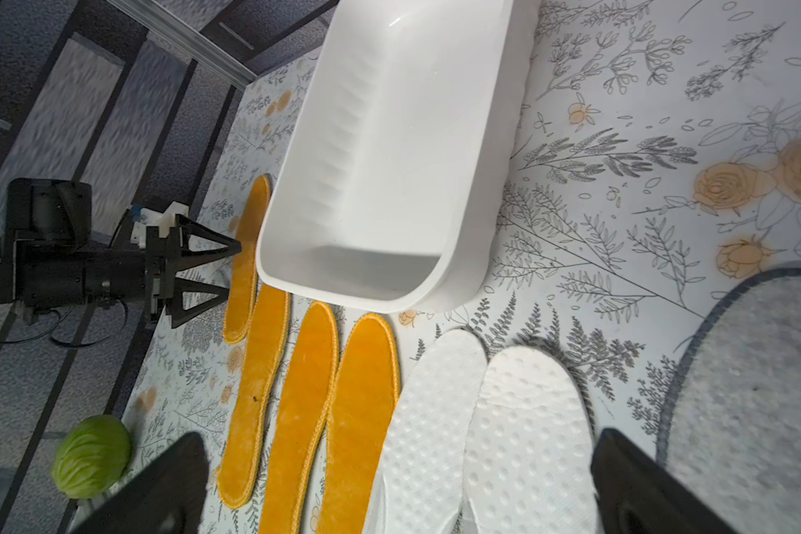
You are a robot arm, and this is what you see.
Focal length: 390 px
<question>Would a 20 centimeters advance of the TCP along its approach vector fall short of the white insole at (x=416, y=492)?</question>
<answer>No.</answer>
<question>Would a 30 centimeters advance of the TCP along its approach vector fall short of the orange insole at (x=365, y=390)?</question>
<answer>No.</answer>
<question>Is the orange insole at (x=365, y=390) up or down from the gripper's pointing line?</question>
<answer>Down.</answer>
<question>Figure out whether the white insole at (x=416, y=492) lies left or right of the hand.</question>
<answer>Right.</answer>
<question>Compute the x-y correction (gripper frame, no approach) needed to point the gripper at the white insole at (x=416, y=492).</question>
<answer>1.2 centimeters to the right and 17.8 centimeters down.</answer>
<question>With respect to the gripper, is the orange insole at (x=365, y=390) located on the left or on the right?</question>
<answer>Left.</answer>
